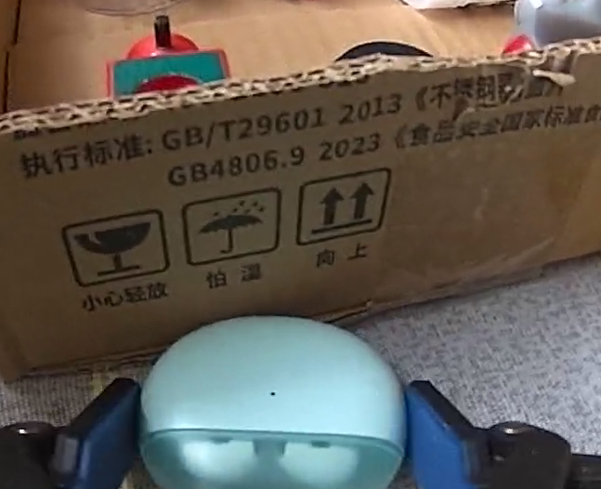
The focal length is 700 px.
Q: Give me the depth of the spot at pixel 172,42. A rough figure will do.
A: Around 16 cm
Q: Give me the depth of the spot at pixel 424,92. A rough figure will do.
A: Around 13 cm
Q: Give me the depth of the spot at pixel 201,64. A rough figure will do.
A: Around 15 cm
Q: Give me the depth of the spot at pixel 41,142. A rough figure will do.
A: Around 11 cm
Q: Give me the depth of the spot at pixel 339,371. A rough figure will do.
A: Around 14 cm
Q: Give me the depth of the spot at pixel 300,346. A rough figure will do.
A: Around 15 cm
